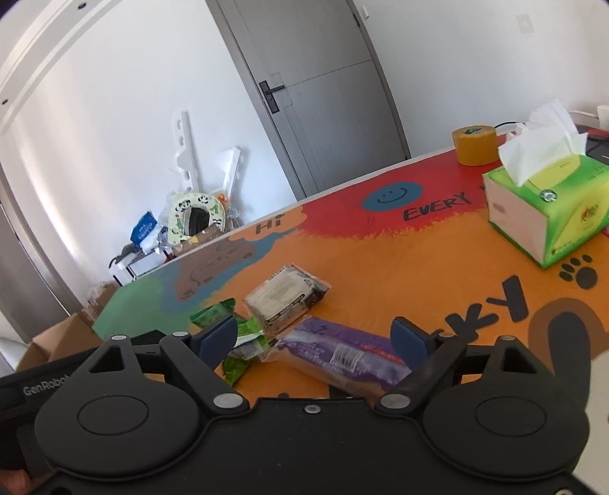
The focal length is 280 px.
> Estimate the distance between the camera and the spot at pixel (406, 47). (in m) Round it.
1.1 m.
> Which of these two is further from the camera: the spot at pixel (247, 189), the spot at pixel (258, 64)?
I think the spot at pixel (247, 189).
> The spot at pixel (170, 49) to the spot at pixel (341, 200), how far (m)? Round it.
It's about 1.8 m.
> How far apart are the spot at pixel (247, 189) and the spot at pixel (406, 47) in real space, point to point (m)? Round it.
Best guess: 1.3 m.
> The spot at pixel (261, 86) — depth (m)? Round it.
The camera is 1.5 m from the spot at pixel (261, 86).
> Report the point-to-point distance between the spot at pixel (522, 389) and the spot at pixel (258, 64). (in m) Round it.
Roughly 1.9 m.
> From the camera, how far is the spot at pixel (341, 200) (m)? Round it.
Estimated at 0.5 m.
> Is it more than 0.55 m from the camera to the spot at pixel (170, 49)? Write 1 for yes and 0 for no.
1
